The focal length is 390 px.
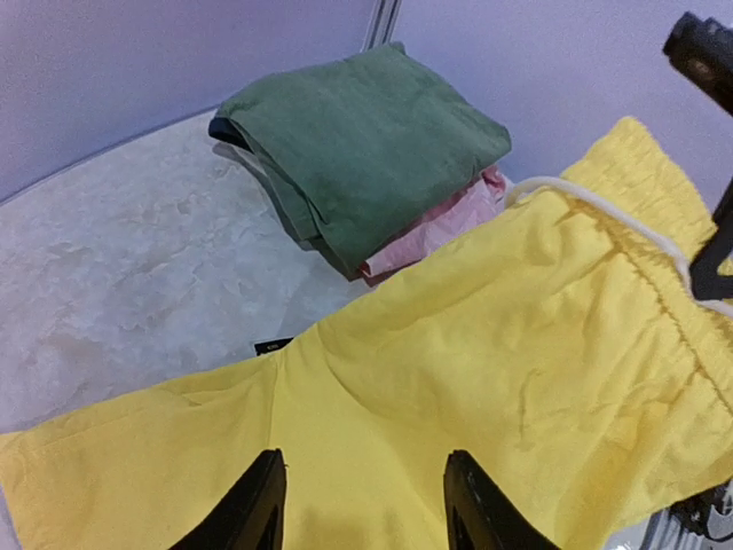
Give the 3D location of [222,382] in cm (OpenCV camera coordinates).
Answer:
(-9.9, 8.0, 25.5)

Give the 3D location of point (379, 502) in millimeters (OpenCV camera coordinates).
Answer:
(10, 154, 226)

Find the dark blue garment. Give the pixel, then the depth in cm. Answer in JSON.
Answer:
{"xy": [226, 130], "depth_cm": 37.8}

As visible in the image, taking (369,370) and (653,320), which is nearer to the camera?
(653,320)

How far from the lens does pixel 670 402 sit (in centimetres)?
13.0

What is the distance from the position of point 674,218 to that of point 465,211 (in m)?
0.284

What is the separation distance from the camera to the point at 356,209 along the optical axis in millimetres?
333

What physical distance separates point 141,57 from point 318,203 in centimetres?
28.2

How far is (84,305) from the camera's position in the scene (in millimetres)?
271

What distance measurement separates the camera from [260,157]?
0.360m

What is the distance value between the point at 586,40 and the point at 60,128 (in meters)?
0.647

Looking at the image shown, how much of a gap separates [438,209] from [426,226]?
28 mm

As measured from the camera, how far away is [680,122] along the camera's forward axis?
350 mm

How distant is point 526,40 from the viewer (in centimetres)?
45.2

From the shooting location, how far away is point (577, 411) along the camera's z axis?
0.151m

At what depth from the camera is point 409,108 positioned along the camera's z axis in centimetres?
43.1

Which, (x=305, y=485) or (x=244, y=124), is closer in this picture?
(x=305, y=485)

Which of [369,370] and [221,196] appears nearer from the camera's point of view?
[369,370]
